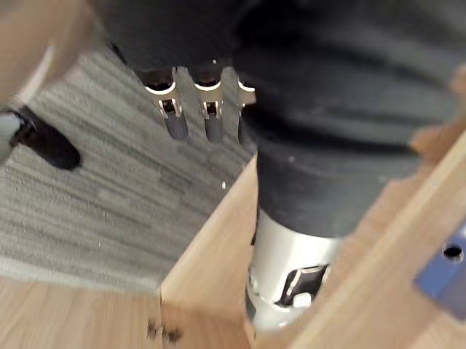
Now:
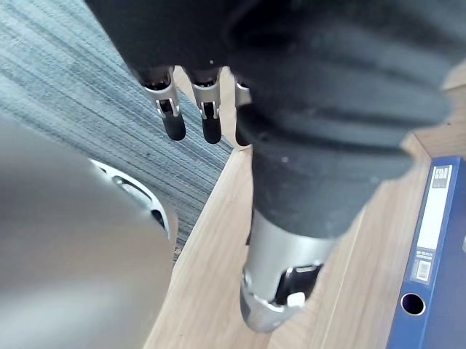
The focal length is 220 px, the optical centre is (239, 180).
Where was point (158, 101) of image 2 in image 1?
on the gripper
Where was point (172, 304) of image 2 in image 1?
[236, 200]
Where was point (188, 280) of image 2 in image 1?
[251, 186]
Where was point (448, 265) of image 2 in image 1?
out of view
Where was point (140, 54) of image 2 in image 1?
on the gripper
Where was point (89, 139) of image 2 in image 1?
hidden
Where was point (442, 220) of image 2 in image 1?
out of view
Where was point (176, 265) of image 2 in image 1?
[242, 172]
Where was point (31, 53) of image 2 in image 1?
out of view
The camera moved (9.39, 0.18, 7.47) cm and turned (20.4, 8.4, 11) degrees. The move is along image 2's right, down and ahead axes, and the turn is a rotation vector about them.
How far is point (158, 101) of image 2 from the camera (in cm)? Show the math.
Same point in image 1: it moves with the camera, so can't triangulate
Estimated depth ≈ 13.1 cm
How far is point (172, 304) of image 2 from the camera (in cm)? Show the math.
Same point in image 1: (236, 200)
Lens distortion: small
Corrected for the turn = (236, 200) rotated by (-20.4, -8.4, -11) degrees = (214, 289)
Disparity in x = 214 - 172 = 42 px
Pixels from centre = 214 - 239 = -25 px
Depth = (focal length * move right - pixels from centre * move ahead) / disparity = (220 * 9.39 - (-25) * 7.47) / 42 = (2065.8 - (-186.75)) / 42 = 2252.55 / 42 = 53.6 cm
